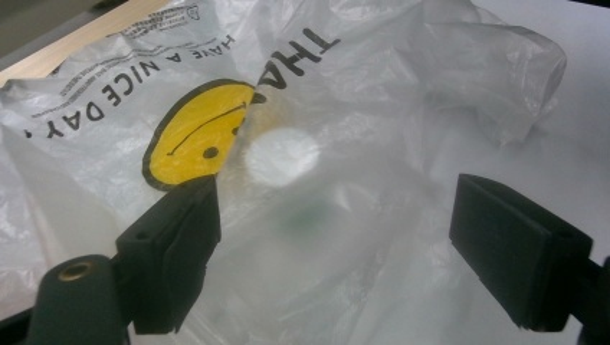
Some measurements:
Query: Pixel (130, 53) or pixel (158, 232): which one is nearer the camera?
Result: pixel (158, 232)
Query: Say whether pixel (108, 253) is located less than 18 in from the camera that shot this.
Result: yes
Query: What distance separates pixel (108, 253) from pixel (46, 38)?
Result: approx. 59.0 in
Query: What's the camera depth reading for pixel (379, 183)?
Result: approx. 8.5 in
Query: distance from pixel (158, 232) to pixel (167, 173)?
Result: approx. 6.8 in
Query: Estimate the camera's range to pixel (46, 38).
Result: approx. 48.4 in
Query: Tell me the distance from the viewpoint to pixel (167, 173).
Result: approx. 8.9 in
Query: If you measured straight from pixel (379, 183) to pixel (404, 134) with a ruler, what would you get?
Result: approx. 1.7 in
